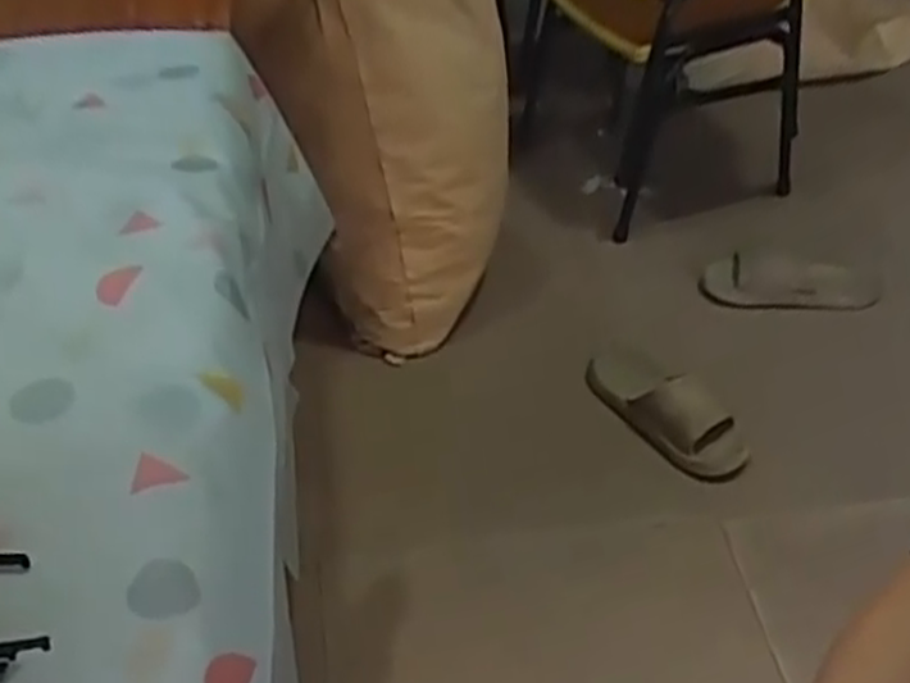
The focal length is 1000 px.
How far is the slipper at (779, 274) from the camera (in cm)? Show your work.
Edges: (699, 279), (878, 283)
Real size across the view ≈ 27.5 cm
Apparent size = √((878 − 699)² + (283 − 279)²) = 179 px
Depth = focal length × real size / apparent size = 1000 × 27.5 / 179 = 153.6 cm
